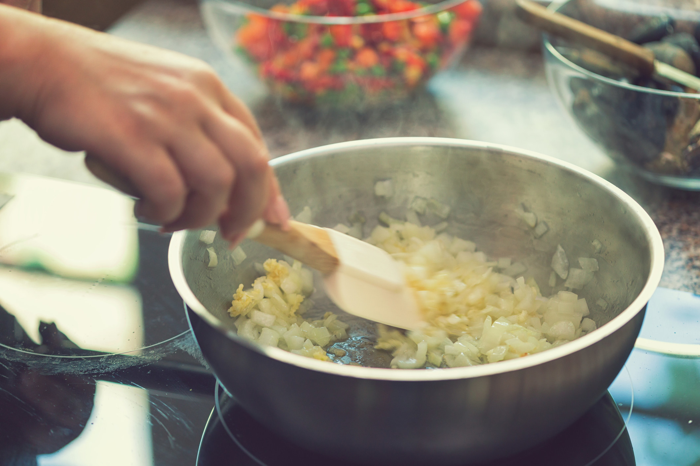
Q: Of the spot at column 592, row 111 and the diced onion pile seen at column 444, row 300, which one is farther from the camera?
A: the spot at column 592, row 111
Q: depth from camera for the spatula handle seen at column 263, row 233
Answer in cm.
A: 41.1cm
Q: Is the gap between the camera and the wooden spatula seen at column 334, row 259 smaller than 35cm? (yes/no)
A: no
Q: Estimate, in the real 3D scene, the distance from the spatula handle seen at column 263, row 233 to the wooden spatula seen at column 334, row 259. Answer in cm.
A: 4.9cm
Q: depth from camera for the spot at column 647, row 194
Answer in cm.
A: 61.3cm
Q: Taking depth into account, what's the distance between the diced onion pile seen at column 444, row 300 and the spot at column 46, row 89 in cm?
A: 26.1cm
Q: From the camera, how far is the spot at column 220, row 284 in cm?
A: 48.6cm
